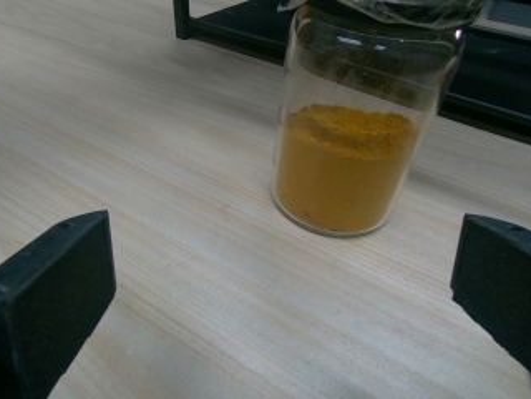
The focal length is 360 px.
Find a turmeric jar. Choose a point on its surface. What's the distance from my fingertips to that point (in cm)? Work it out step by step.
Where the fingertips would meet: at (278, 220), depth ≈ 11.2 cm
Turmeric jar: at (365, 65), depth ≈ 11.1 cm
Forward = object depth - fingertip depth = 11.1 - 11.2 = -0.1 cm
Right of the fingertips ≈ 2.7 cm
Down from the fingertips ≈ -4.8 cm
Distance = √(forward² + right² + down²) = √((-0.1)² + 2.7² + (-4.8)²) = 5.5 cm
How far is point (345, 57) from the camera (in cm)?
11.2
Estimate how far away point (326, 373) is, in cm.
11.4
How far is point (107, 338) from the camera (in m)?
0.117
